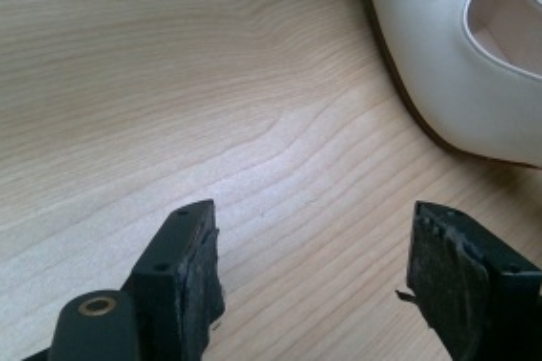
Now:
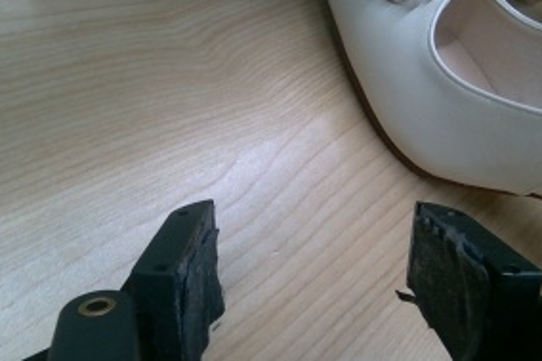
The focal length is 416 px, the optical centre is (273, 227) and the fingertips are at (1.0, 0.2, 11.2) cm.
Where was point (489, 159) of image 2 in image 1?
[513, 132]
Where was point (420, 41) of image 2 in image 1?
[454, 19]
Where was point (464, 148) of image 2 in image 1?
[490, 120]
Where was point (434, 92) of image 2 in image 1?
[464, 68]
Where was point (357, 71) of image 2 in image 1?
[391, 48]
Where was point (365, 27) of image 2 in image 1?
[402, 7]
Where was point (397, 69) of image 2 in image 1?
[431, 45]
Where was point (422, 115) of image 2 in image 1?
[452, 89]
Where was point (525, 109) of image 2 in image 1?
out of view
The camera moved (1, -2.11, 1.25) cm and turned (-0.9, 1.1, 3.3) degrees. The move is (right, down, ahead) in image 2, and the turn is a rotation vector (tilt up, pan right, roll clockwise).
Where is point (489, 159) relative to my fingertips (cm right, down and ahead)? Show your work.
Match in image 1: (513, 132)
Lens distortion: small
With the camera's turn undone = (513, 132) rotated by (0.9, -1.1, -3.3) degrees = (497, 113)
Shift in y = 113 − 159 = -46 px
Pixels from centre = 113 − 227 = -114 px
Depth = (focal length × move down − pixels from centre × move ahead) ÷ shift = (416 × (-2.11) − (-114) × 1.25) ÷ (-46) = (-877.76 − (-142.5)) ÷ (-46) = -735.26 ÷ (-46) = 16.0 cm
Right of the camera = (x − centre x) × depth ÷ focal length = (489 − 273) × 16.0 ÷ 416 = 8.3 cm
Down from the camera = (y − centre y) × depth ÷ focal length = (159 − 227) × 16.0 ÷ 416 = -2.6 cm
Offset = (right, down, depth) − fingertips = (8.3, -2.6, 16.0) − (1.0, 0.2, 11.2) = (7.3, -2.8, 4.8) cm
Would the fingertips close on that exact spot? no
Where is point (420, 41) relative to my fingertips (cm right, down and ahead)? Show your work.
Match in image 1: (454, 19)
Lens distortion: small
With the camera's turn undone = (454, 19) rotated by (0.9, -1.1, -3.3) degrees = (434, 3)
Shift in y = 3 − 41 = -38 px
Pixels from centre = 3 − 227 = -224 px
Depth = (focal length × move down − pixels from centre × move ahead) ÷ shift = (416 × (-2.11) − (-224) × 1.25) ÷ (-38) = (-877.76 − (-280)) ÷ (-38) = -597.76 ÷ (-38) = 15.7 cm
Right of the camera = (x − centre x) × depth ÷ focal length = (420 − 273) × 15.7 ÷ 416 = 5.5 cm
Down from the camera = (y − centre y) × depth ÷ focal length = (41 − 227) × 15.7 ÷ 416 = -7.0 cm
Offset = (right, down, depth) − fingertips = (5.5, -7.0, 15.7) − (1.0, 0.2, 11.2) = (4.5, -7.2, 4.5) cm
Would the fingertips close on that exact spot? no
